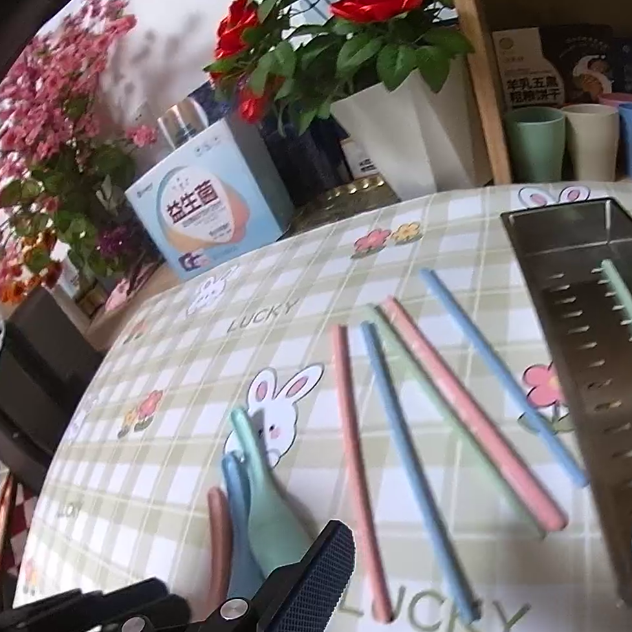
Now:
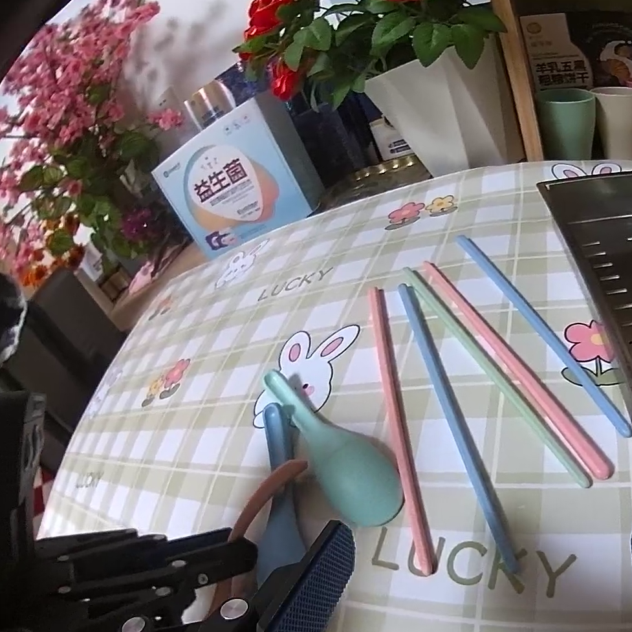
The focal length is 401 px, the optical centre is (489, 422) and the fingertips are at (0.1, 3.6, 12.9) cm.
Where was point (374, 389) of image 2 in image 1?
[337, 434]
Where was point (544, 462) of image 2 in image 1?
[500, 512]
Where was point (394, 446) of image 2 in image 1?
[354, 495]
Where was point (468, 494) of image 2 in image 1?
[425, 544]
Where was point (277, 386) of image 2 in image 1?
[241, 429]
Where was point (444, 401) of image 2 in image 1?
[403, 448]
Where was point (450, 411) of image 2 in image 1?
[409, 459]
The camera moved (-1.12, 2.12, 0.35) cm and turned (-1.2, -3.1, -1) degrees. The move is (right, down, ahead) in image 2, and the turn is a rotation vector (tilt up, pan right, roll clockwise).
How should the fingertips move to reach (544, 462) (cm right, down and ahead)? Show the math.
Same point in image 1: (500, 512)
Lens distortion: small
Corrected for the turn = (500, 512) rotated by (1.2, 3.1, 1) degrees = (520, 504)
Parallax in y = 504 - 462 = 42 px
Pixels from centre = 504 - 422 = 82 px
Depth = (focal length * move down - pixels from centre * move ahead) / parallax = (401 * 2.12 - 82 * 0.35) / 42 = (850.12 - 28.7) / 42 = 821.42 / 42 = 19.6 cm
Right of the camera = (x - centre x) * depth / focal length = (544 - 489) * 19.6 / 401 = 2.7 cm
Down from the camera = (y - centre y) * depth / focal length = (462 - 422) * 19.6 / 401 = 2.0 cm
From the fingertips = (right, down, depth) - fingertips = (2.7, 2.0, 19.6) - (0.1, 3.6, 12.9) = (2.6, -1.6, 6.7) cm
Between the fingers? no
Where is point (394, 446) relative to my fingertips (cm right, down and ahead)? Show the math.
Same point in image 1: (354, 495)
Lens distortion: too large to triangulate
Depth by eye: about 21.0 cm
Right of the camera = (x - centre x) * depth / focal length = (394 - 489) * 21.0 / 401 = -5.0 cm
Down from the camera = (y - centre y) * depth / focal length = (446 - 422) * 21.0 / 401 = 1.3 cm
From the fingertips = (right, down, depth) - fingertips = (-5.0, 1.3, 21.0) - (0.1, 3.6, 12.9) = (-5.1, -2.3, 8.1) cm
Between the fingers? no
